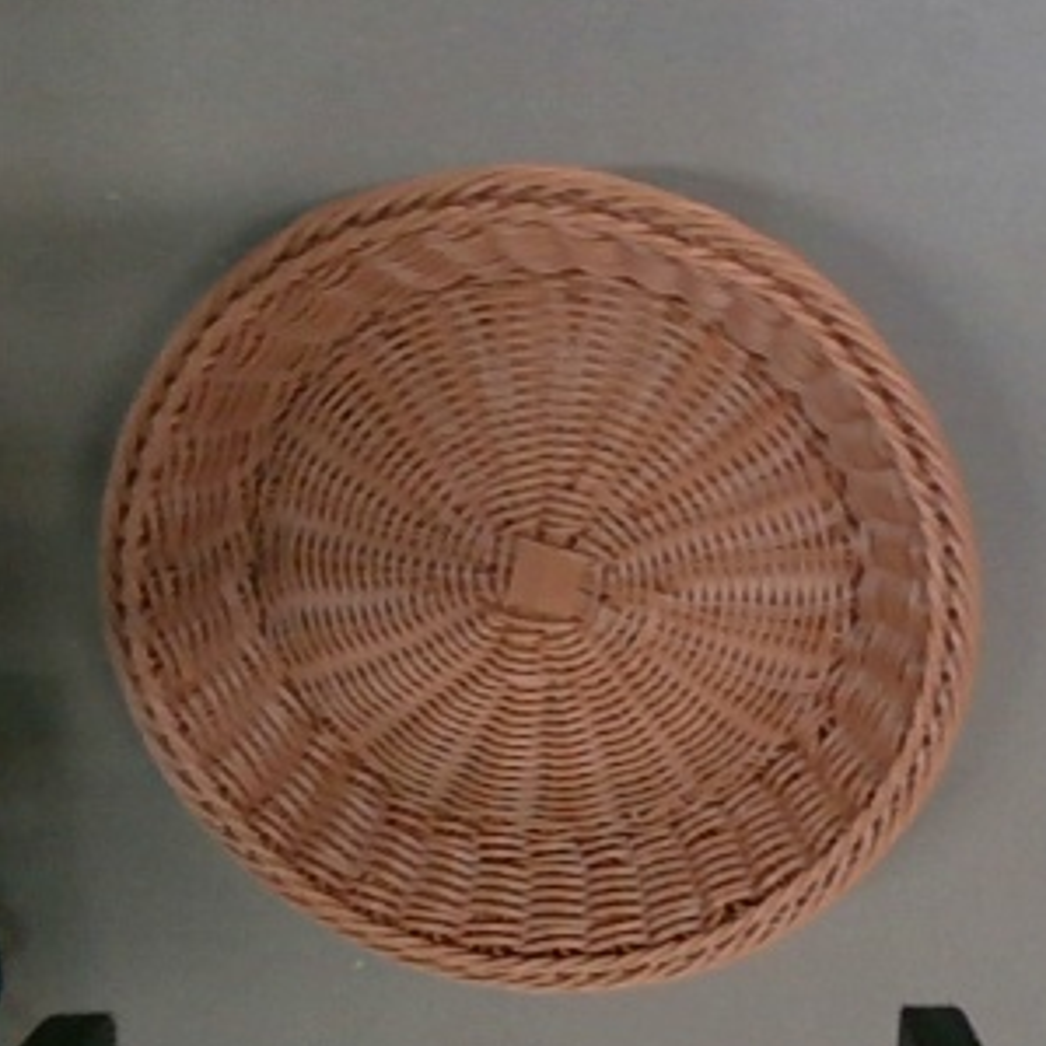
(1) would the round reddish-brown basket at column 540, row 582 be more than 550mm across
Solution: No.
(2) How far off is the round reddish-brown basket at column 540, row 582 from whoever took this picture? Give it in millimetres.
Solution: 487
